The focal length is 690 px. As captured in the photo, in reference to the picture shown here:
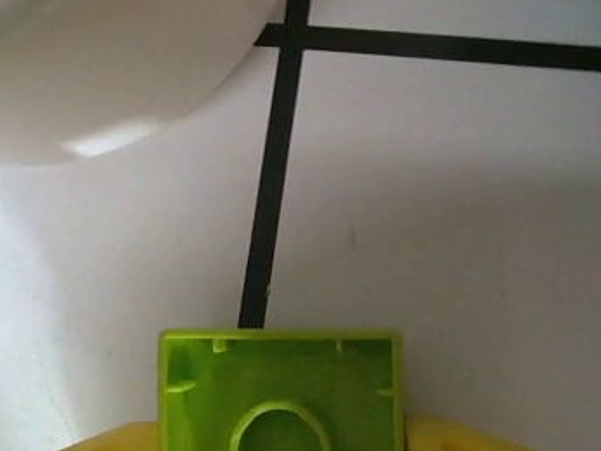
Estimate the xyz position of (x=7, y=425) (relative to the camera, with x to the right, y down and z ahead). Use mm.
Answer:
(-46, 32, 106)

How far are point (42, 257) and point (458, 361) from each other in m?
0.07

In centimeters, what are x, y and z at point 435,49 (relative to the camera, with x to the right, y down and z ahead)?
(2.0, -2.6, 10.3)

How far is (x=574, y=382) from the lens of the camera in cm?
9.6

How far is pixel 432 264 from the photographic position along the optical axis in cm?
10.0

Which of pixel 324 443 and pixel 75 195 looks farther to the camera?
pixel 75 195

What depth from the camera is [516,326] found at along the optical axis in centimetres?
9.7

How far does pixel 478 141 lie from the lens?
0.10 metres

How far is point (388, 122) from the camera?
0.338 feet

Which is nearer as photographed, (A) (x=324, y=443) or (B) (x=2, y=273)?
(A) (x=324, y=443)

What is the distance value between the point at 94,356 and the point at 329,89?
0.06 m

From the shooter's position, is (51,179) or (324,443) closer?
(324,443)

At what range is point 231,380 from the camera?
8.9 cm

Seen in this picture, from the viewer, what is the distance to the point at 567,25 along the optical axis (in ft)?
0.33

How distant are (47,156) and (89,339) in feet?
0.10

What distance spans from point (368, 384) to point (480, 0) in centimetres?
5.9

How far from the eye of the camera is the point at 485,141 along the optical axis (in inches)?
3.97

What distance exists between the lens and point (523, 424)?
0.10m

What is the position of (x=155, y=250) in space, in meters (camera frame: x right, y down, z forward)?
(-0.023, 0.004, 0.106)

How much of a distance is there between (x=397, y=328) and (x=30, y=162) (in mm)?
61

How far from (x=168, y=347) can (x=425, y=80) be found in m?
0.05
